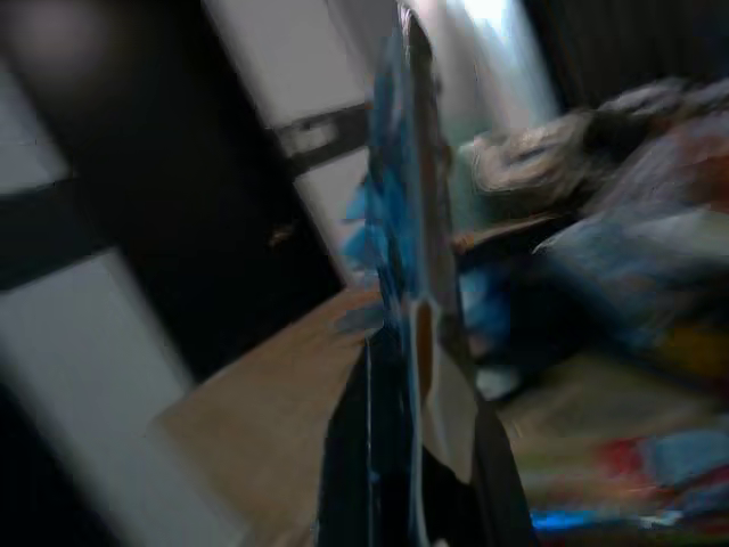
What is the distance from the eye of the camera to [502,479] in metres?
0.066

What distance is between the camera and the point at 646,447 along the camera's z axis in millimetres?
255

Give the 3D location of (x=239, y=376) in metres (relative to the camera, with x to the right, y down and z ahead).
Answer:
(-0.234, 0.203, 0.863)

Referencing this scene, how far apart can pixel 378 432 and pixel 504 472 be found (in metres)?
0.019

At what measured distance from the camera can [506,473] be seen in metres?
0.067

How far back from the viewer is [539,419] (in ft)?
1.196

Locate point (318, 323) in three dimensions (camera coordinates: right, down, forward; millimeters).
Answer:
(-96, 113, 950)

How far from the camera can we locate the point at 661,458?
24.3 cm

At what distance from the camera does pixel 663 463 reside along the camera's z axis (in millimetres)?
240

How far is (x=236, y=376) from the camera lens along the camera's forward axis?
2.858 feet

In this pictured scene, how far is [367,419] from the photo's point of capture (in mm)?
70

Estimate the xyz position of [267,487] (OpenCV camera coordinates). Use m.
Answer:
(-0.093, 0.207, 0.435)

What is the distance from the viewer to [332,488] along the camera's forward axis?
6.5cm

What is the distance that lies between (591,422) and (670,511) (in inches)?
4.56
